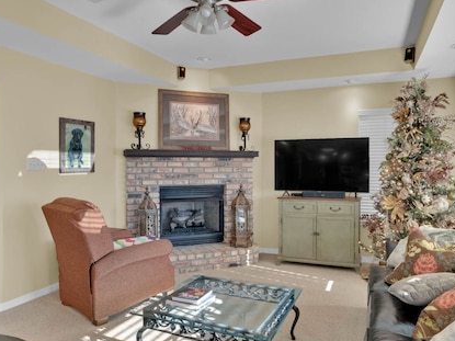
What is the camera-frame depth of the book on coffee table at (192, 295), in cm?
257.2
